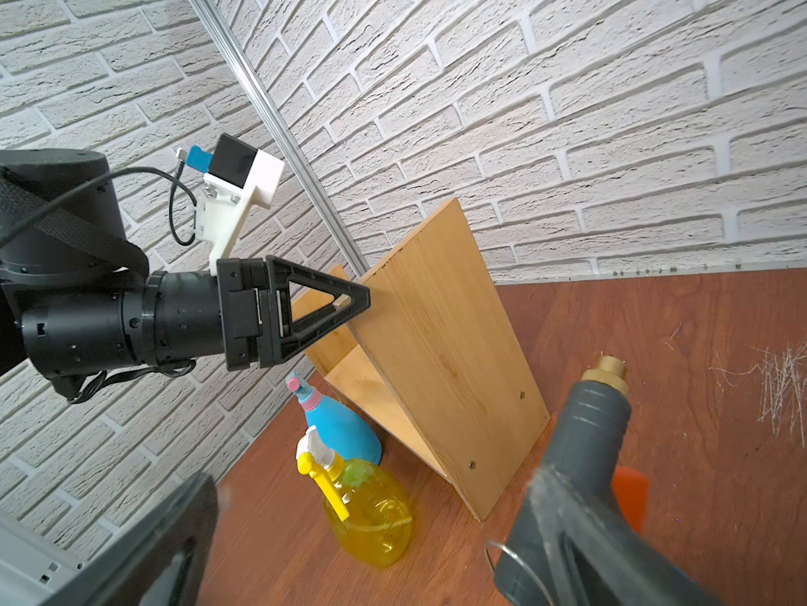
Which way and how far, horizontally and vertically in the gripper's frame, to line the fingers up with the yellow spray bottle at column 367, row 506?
15 mm left; 278 mm down
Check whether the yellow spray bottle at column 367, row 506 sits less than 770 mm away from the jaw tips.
yes
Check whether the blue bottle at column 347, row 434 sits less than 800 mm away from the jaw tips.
yes
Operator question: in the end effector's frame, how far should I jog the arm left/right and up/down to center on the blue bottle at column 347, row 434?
50 mm left; 298 mm down
